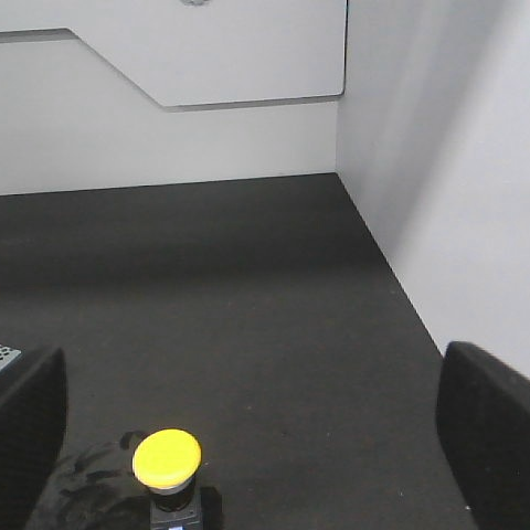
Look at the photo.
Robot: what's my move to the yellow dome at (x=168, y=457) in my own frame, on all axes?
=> In the tool frame, the yellow dome at (x=168, y=457) is offset from the fingertips by 0.047 m to the left, 0.153 m down and 0.147 m forward.
